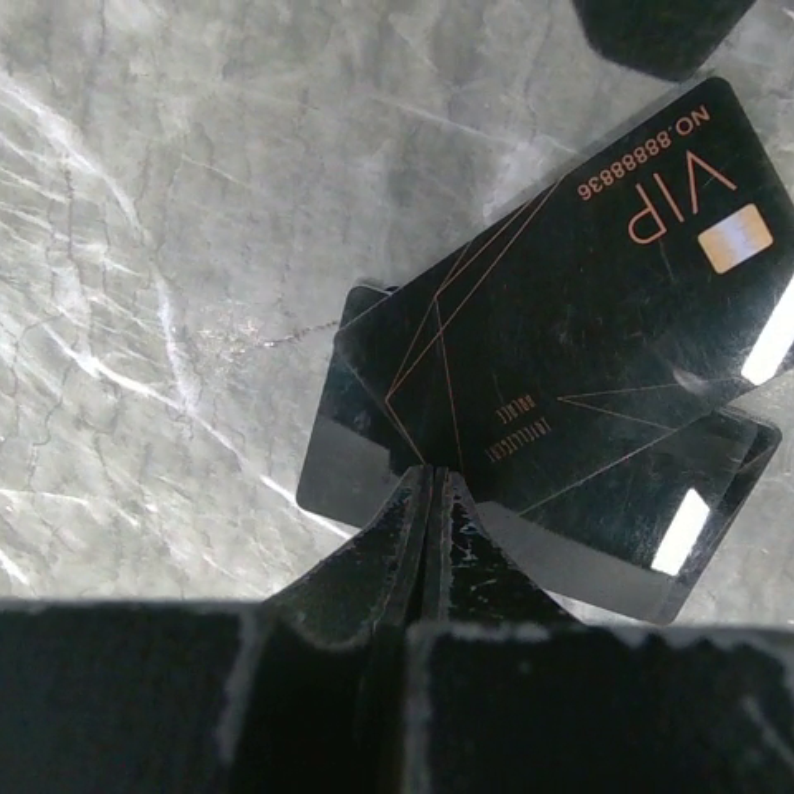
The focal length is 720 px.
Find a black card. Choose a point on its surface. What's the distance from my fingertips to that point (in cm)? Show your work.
Where the fingertips would meet: pixel (438, 485), depth ≈ 14.9 cm
Black card: pixel (632, 301), depth ≈ 13.5 cm
Ahead = object depth - fingertip depth = 13.5 - 14.9 = -1.4 cm
Right of the fingertips ≈ 3.7 cm
Down from the fingertips ≈ -3.6 cm
Straight-line distance = √(ahead² + right² + down²) = √((-1.4)² + 3.7² + (-3.6)²) = 5.3 cm
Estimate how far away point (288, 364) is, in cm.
14.9
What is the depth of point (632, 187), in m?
0.127
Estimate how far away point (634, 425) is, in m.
0.144
